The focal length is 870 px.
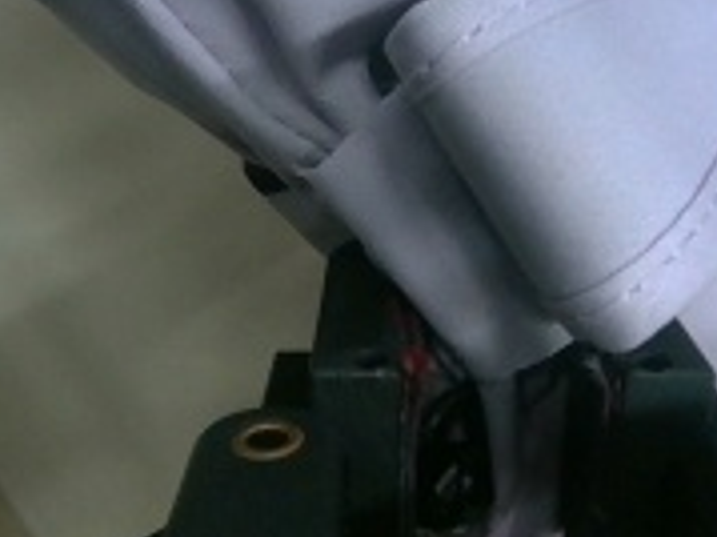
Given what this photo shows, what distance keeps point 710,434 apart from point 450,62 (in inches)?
1.54

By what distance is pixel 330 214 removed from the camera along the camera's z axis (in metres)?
0.095

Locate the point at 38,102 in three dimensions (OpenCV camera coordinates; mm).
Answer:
(-74, -39, 205)

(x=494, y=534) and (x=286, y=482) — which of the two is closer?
(x=286, y=482)

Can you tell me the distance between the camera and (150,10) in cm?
8.2

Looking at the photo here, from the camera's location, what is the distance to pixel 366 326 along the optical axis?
0.276ft

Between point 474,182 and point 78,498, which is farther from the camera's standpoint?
point 78,498

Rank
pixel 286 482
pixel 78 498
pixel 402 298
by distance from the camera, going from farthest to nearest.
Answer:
pixel 78 498 > pixel 402 298 > pixel 286 482

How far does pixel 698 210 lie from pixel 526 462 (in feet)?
0.102

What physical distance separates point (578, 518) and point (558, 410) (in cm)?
1.1

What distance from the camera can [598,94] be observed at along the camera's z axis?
0.076 m

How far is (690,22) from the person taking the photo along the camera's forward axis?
0.082 meters

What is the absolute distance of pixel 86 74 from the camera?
0.208 meters

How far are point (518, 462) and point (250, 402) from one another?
125 mm

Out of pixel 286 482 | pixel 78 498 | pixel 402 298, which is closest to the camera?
pixel 286 482

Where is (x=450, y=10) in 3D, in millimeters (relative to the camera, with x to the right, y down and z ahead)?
(8, -23, 76)

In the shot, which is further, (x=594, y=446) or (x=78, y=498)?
(x=78, y=498)

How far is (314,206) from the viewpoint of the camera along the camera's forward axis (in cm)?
9.5

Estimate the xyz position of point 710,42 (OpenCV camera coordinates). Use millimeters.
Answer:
(34, -22, 82)

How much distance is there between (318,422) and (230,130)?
0.034 m

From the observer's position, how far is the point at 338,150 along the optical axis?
83mm

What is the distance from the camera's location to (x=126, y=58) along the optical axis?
9.0 centimetres
